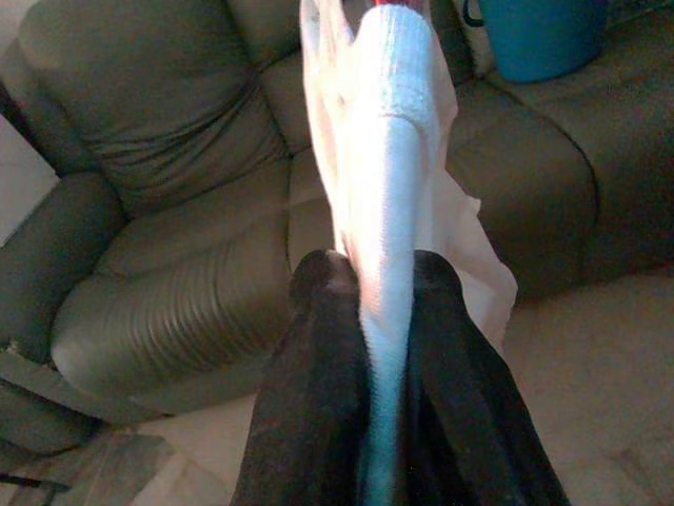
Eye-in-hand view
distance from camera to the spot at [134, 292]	86 centimetres
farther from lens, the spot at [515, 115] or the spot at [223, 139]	the spot at [223, 139]
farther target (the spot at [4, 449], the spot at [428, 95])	the spot at [4, 449]
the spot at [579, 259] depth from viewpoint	84 centimetres
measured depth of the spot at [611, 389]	80 centimetres
